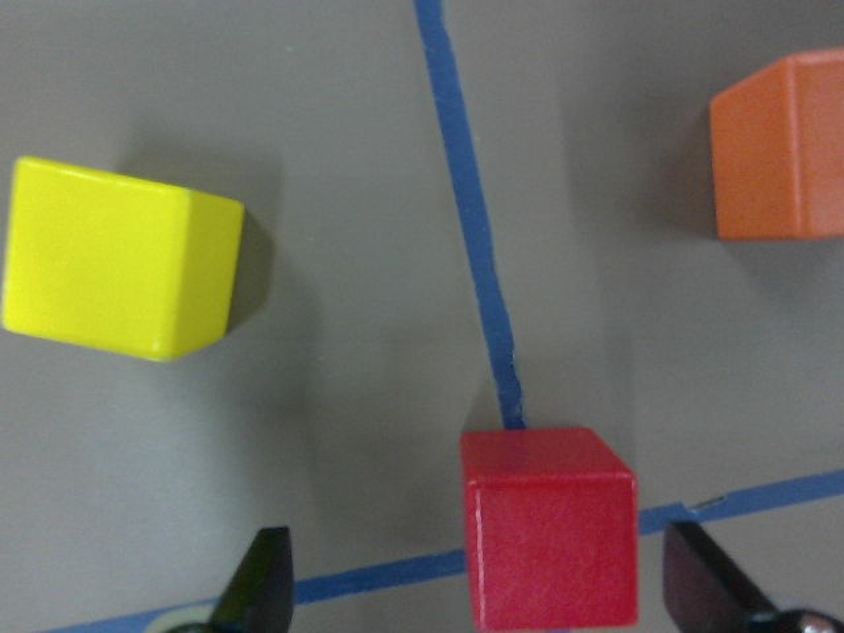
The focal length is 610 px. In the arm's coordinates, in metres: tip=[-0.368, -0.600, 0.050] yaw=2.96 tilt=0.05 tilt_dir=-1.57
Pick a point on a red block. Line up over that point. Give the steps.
Red block: at (551, 534)
Where the gripper would land: (469, 513)
Error right in the picture ≈ 0.024 m
Error up in the picture ≈ -0.007 m
Picture right, in the arm's axes = (cos(yaw), sin(yaw)) = (cos(2.96), sin(2.96)) = (-0.984, 0.181)
Picture up, in the arm's axes = (-sin(yaw), cos(yaw)) = (-0.181, -0.984)
Move = error right × picture right + error up × picture up = 0.024 × (-0.984, 0.181) + (-0.007) × (-0.181, -0.984) = (-0.022, 0.011) m
Goal = tip + move = (-0.368, -0.600) + (-0.022, 0.011) = (-0.390, -0.589) m
Distance to move = √((-0.022)² + 0.011²) = 0.025 m
Lined up to begin with (within 0.02 m)? 0.025 ≥ 0.02, so no
